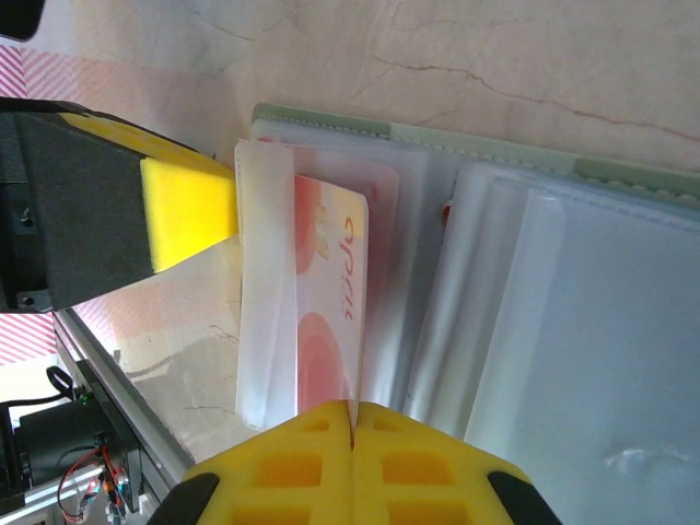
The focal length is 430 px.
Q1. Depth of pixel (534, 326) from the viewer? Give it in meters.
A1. 0.083 meters.

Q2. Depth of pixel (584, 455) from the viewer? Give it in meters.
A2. 0.079 meters.

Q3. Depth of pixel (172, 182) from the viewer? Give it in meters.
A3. 0.127 meters.

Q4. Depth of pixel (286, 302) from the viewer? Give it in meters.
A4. 0.132 meters.

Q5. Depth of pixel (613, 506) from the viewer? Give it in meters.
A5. 0.077 meters.

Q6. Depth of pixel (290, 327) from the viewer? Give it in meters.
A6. 0.135 meters.

